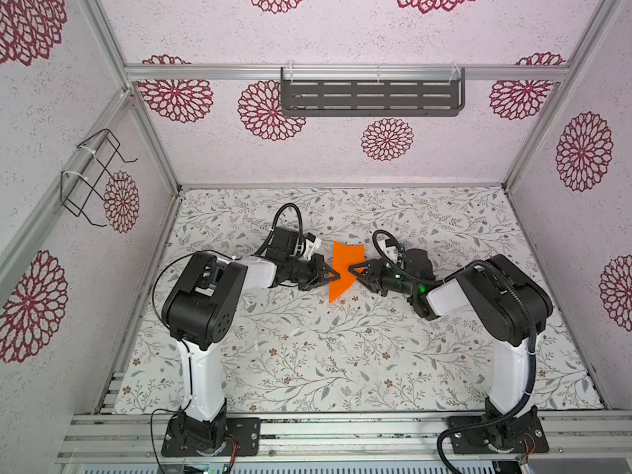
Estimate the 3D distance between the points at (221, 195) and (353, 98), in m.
0.57
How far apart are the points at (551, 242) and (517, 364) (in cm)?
65.1
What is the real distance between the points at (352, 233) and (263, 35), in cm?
60.6
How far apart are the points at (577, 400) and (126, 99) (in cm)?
132.9
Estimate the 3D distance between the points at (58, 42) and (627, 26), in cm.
124.4
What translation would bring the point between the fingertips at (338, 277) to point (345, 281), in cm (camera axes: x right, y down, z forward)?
1.8, 1.0, -1.1
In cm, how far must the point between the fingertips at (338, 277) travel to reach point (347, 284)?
3.1
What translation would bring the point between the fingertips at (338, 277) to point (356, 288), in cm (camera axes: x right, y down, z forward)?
5.0, 3.3, 1.1
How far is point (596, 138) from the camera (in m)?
0.90
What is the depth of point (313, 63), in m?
0.94
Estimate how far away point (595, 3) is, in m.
0.83
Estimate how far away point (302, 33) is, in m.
0.89
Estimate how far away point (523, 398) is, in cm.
61.8
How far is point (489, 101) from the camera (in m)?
1.04
